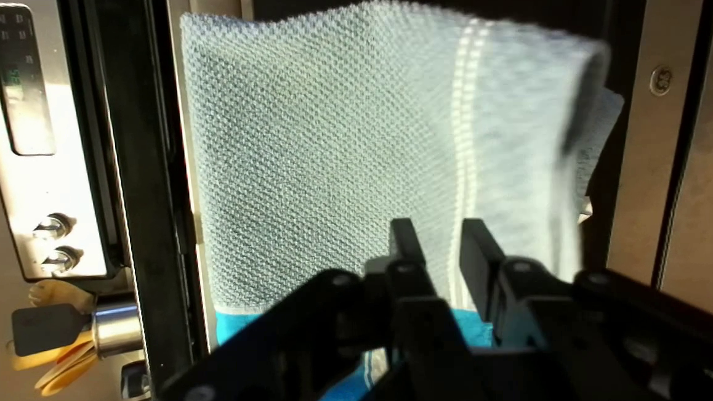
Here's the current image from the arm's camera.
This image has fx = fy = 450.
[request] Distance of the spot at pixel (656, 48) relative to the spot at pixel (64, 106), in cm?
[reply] 89.5 cm
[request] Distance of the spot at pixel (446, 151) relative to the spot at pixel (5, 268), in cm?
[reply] 97.1 cm
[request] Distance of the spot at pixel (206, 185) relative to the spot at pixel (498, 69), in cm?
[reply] 20.5 cm
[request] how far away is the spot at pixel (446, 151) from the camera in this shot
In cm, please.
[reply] 25.7 cm
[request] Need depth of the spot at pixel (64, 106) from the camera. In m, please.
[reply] 0.791 m
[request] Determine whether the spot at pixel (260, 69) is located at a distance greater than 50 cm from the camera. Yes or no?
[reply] no
